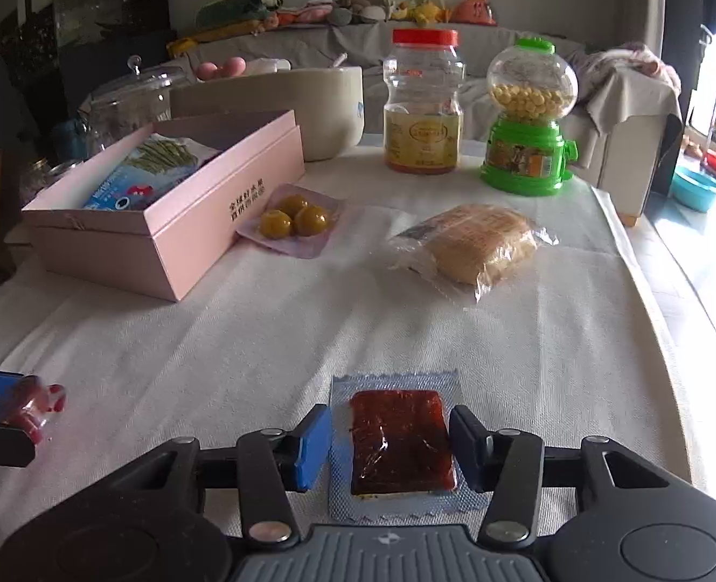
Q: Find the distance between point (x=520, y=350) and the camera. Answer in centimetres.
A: 19.5 cm
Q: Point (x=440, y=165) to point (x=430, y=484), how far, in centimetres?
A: 32.2 cm
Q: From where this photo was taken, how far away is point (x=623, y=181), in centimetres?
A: 130.1 cm
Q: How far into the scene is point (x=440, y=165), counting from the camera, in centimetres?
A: 38.3 cm
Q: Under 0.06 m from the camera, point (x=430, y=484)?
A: no
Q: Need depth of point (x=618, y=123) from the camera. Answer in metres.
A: 1.146 m
